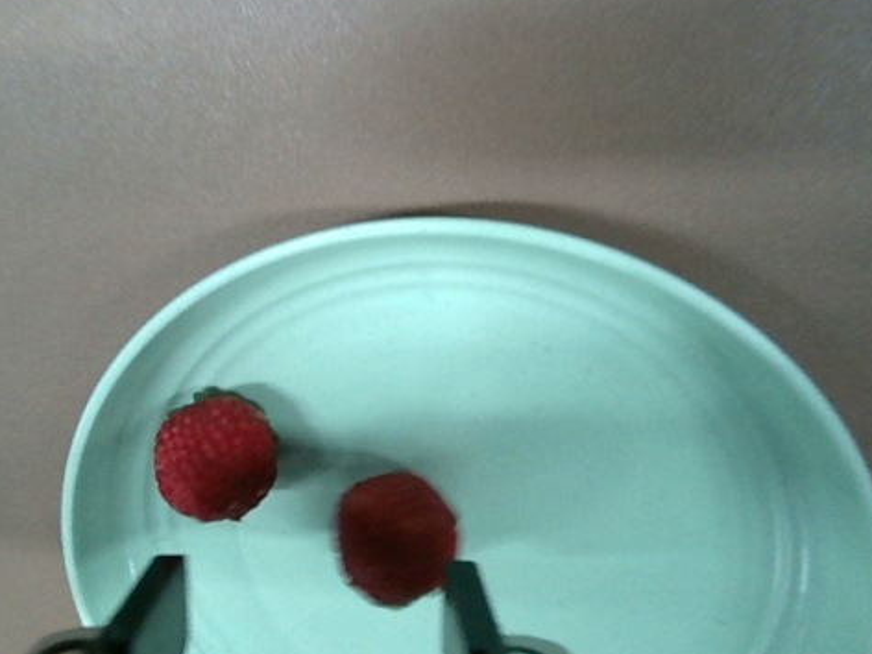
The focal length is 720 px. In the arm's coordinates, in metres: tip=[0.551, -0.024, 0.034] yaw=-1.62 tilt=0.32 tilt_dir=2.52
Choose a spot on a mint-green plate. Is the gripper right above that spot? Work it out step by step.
Mint-green plate: pixel (662, 494)
Where the gripper would land: (329, 573)
Error right in the image ≈ 0.080 m
Error up in the image ≈ 0.019 m
Image right, in the arm's axes = (cos(yaw), sin(yaw)) = (cos(-1.62), sin(-1.62)) = (-0.049, -0.999)
Image up, in the arm's axes = (-sin(yaw), cos(yaw)) = (0.999, -0.049)
Move = error right × image right + error up × image up = 0.080 × (-0.049, -0.999) + 0.019 × (0.999, -0.049) = (0.015, -0.081) m
Goal = tip + move = (0.551, -0.024) + (0.015, -0.081) = (0.566, -0.105) m
Length of the move = √(0.015² + (-0.081)²) = 0.082 m
Lined up (within 0.02 m)? 0.082 ≥ 0.02, so no
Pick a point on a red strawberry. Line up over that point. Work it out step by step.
Red strawberry: pixel (396, 525)
Where the gripper would land: (329, 573)
Error right in the image ≈ 0.016 m
Error up in the image ≈ 0.015 m
Image right, in the arm's axes = (cos(yaw), sin(yaw)) = (cos(-1.62), sin(-1.62)) = (-0.049, -0.999)
Image up, in the arm's axes = (-sin(yaw), cos(yaw)) = (0.999, -0.049)
Move = error right × image right + error up × image up = 0.016 × (-0.049, -0.999) + 0.015 × (0.999, -0.049) = (0.014, -0.017) m
Goal = tip + move = (0.551, -0.024) + (0.014, -0.017) = (0.565, -0.041) m
Length of the move = √(0.014² + (-0.017)²) = 0.022 m
Lined up already (within 0.02 m)? 0.022 ≥ 0.02, so no
